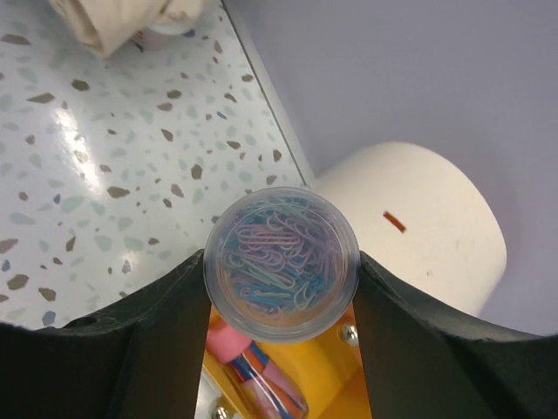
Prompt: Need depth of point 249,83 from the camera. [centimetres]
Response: I'd estimate 53.0 centimetres.

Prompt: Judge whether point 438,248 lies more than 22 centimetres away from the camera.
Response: yes

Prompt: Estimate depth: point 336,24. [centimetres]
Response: Maybe 41.2 centimetres.

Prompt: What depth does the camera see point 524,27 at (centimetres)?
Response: 26.9 centimetres.

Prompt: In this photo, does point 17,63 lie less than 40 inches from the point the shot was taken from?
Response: yes

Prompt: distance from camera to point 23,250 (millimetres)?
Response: 368 millimetres.

